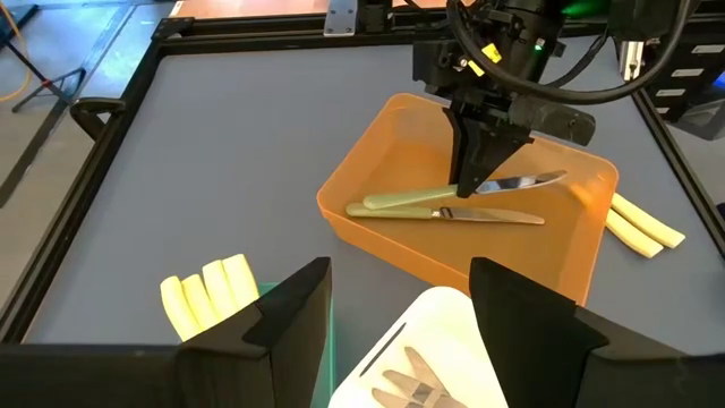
The green-handled knife located at (409, 201): left or right of the hand?
Right.
How far is the green-handled knife located at (409, 201) beyond where the jaws currently end, along the gripper axis? (Unit: metres)
0.297 meters.
